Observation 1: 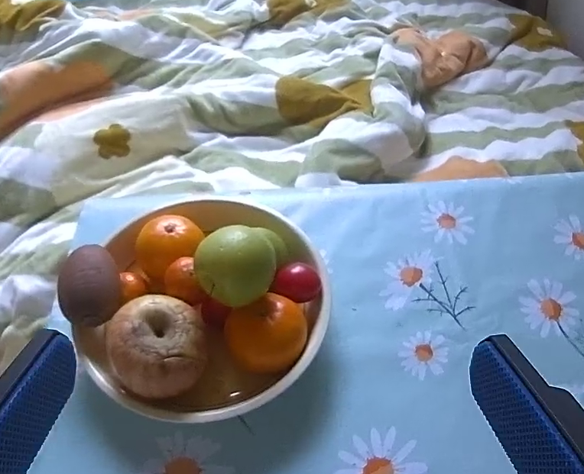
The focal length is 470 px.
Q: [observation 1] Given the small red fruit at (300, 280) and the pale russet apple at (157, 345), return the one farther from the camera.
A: The small red fruit
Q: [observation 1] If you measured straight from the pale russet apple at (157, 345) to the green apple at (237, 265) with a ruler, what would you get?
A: 73 millimeters
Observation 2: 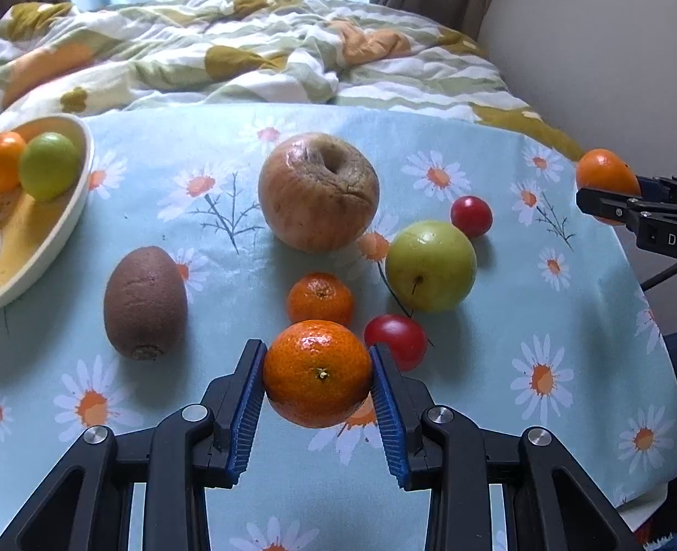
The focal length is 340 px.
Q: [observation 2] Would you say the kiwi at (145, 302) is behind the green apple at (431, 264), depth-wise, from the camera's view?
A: No
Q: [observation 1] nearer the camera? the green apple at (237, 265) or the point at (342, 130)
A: The green apple at (237, 265)
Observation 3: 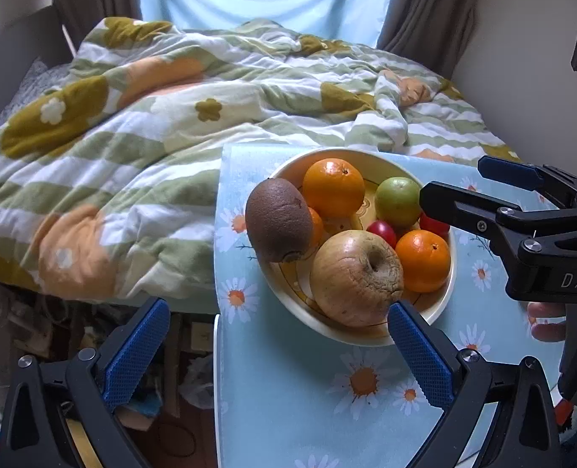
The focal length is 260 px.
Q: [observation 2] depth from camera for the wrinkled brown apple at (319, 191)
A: 164 millimeters
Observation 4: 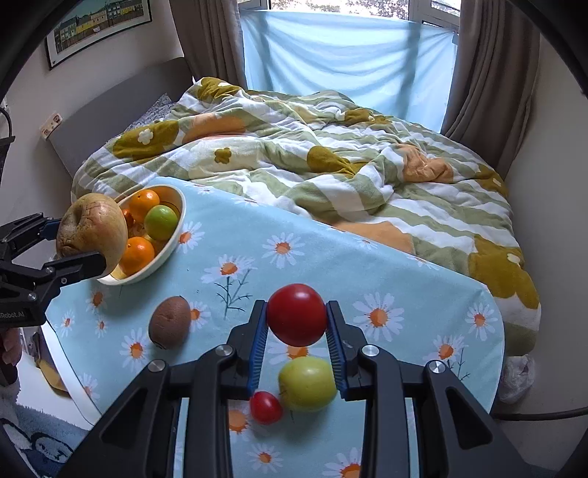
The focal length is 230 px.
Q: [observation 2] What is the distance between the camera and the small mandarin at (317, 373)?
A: 96 millimeters
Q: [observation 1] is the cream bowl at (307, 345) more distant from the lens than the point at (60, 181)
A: No
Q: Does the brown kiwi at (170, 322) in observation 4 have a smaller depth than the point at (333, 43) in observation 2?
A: Yes
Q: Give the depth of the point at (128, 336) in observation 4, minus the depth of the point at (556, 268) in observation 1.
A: -166 millimeters
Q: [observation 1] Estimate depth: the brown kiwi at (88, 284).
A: 310 millimeters
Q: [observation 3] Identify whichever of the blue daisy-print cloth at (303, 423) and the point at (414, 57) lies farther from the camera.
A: The point at (414, 57)
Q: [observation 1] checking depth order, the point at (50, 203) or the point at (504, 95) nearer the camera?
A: The point at (50, 203)
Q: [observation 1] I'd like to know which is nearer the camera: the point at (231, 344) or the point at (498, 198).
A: The point at (231, 344)
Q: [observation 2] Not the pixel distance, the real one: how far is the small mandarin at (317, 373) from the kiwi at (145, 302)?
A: 104 millimeters
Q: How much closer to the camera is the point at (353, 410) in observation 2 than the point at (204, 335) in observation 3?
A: 542 millimeters
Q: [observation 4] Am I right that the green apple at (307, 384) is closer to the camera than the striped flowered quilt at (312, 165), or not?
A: Yes
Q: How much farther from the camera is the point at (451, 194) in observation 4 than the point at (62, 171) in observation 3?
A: 193 millimeters
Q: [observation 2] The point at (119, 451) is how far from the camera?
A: 61 millimeters
